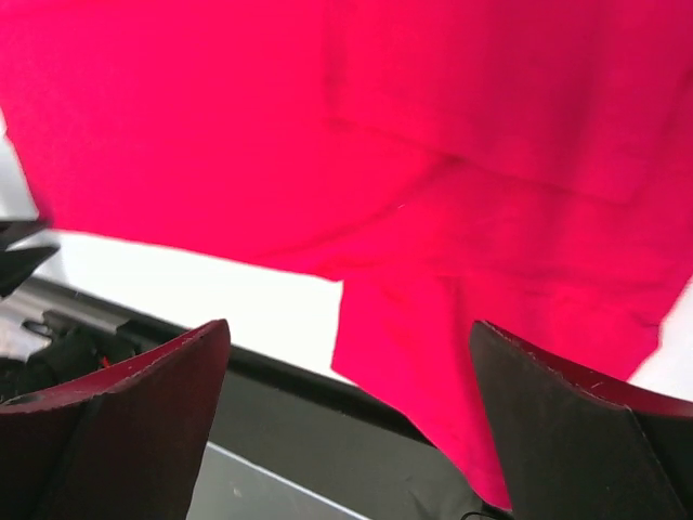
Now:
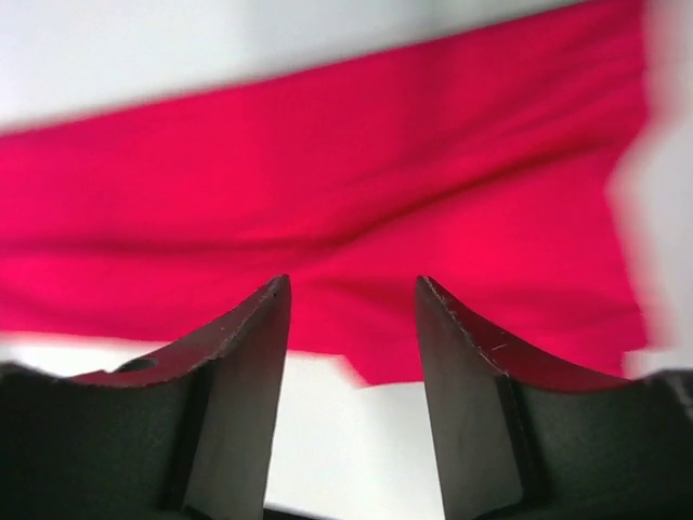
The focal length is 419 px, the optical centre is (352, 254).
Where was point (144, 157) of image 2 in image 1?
out of view
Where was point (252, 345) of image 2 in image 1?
on the gripper
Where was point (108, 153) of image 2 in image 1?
out of view
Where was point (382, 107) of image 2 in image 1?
out of view
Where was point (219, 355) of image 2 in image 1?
on the gripper
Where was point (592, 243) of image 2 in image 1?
out of view
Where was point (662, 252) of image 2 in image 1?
out of view
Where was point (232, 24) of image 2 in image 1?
out of view
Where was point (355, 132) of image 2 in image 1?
out of view
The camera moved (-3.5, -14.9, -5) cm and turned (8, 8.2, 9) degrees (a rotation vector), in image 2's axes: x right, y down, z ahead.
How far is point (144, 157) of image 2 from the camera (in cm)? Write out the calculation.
Match in image 1: out of view, so can't triangulate
Depth by eye ≈ 32.8 cm
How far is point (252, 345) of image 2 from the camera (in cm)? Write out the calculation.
Match in image 1: it moves with the camera, so can't triangulate
Depth by eye ≈ 9.7 cm
